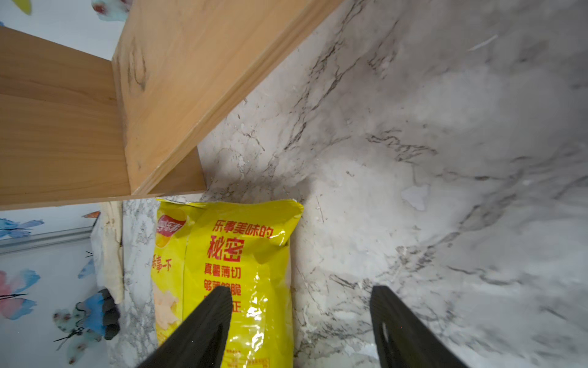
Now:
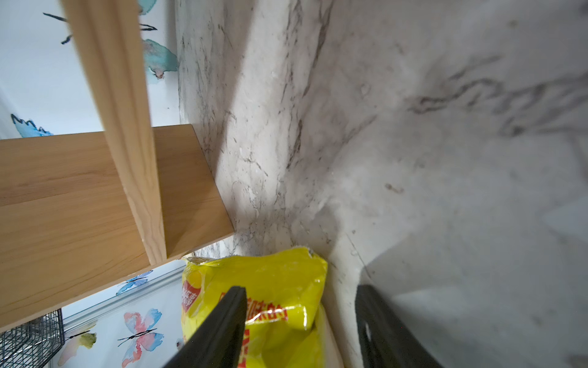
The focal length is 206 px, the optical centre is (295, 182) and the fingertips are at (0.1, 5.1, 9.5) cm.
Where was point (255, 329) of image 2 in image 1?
[250, 240]
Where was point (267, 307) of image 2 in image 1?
[261, 227]
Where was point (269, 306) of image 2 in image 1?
[262, 227]
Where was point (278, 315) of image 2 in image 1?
[266, 234]
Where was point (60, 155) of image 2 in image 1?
[50, 62]
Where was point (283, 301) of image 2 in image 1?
[271, 225]
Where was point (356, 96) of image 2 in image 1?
[343, 123]
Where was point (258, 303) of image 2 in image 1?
[253, 225]
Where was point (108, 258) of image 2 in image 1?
[91, 177]
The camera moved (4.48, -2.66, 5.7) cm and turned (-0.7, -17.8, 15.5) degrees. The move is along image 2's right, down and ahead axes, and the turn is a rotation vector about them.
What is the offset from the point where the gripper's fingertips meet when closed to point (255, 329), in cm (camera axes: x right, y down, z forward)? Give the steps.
Same point in image 1: (250, 240)
Lens distortion: small
Corrected for the turn = (250, 240) rotated by (0.7, 17.8, -15.5) degrees = (331, 238)
Shift in y = 238 - 329 = -91 px
Pixels from centre = 238 - 182 = 56 px
Depth = (focal length × move down - pixels from centre × move ahead) / shift = (206 × (-2.66) - 56 × 5.7) / (-91) = (-547.96 - 319.2) / (-91) = -867.16 / (-91) = 9.5 cm
Right of the camera ≈ -1.9 cm
Down from the camera ≈ 6.3 cm
From the fingertips = (right, down, depth) - fingertips = (-1.9, 6.3, 9.5) - (0.1, 5.1, 9.5) = (-2.0, 1.2, 0.0) cm
Between the fingers? maybe
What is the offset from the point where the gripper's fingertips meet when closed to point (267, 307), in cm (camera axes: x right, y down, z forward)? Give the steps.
Same point in image 1: (261, 227)
Lens distortion: small
Corrected for the turn = (261, 227) rotated by (0.7, 17.8, -15.5) degrees = (338, 223)
Shift in y = 223 - 307 = -84 px
Pixels from centre = 223 - 182 = 41 px
Depth = (focal length × move down - pixels from centre × move ahead) / shift = (206 × (-2.66) - 41 × 5.7) / (-84) = (-547.96 - 233.7) / (-84) = -781.66 / (-84) = 9.3 cm
Right of the camera ≈ -1.3 cm
Down from the camera ≈ 5.3 cm
From the fingertips = (right, down, depth) - fingertips = (-1.3, 5.3, 9.3) - (0.1, 5.1, 9.5) = (-1.4, 0.2, -0.2) cm
Between the fingers? yes
